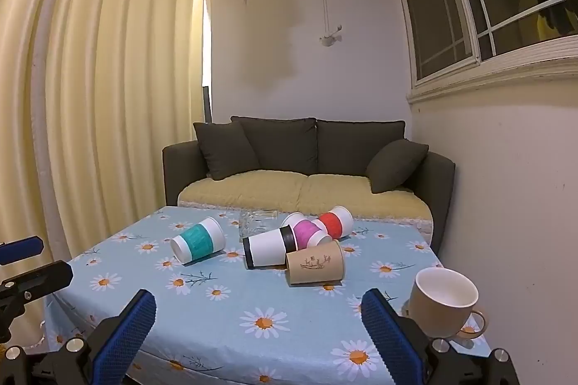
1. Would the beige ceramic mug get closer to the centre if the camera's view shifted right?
yes
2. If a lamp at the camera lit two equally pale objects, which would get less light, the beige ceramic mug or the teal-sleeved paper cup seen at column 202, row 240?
the teal-sleeved paper cup
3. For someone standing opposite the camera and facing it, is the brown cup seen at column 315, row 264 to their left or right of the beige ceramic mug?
right
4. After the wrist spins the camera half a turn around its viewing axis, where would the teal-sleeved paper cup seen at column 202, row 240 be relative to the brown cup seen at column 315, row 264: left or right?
right
